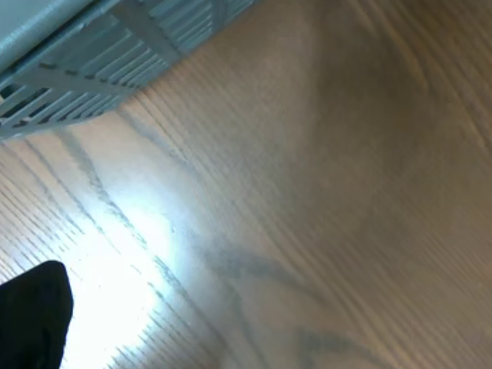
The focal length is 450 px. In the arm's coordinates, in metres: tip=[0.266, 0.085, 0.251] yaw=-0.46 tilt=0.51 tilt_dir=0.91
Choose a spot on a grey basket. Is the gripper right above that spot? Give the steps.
Grey basket: pixel (73, 8)
Going straight down, the gripper lands at: (243, 186)
Gap right in the image ~ -0.050 m
Gap up in the image ~ 0.065 m
Image right, in the arm's axes = (cos(yaw), sin(yaw)) = (cos(-0.46), sin(-0.46)) = (0.896, -0.444)
Image up, in the arm's axes = (-sin(yaw), cos(yaw)) = (0.444, 0.896)
Move = gap right * image right + gap up * image up = -0.050 * (0.896, -0.444) + 0.065 * (0.444, 0.896) = (-0.016, 0.080) m
Target = tip + move = (0.266, 0.085) + (-0.016, 0.080) = (0.250, 0.165) m
Distance to move = sqrt((-0.016)**2 + 0.080**2) = 0.082 m
Lined up (within 0.02 m)? 0.082 >= 0.02, so no
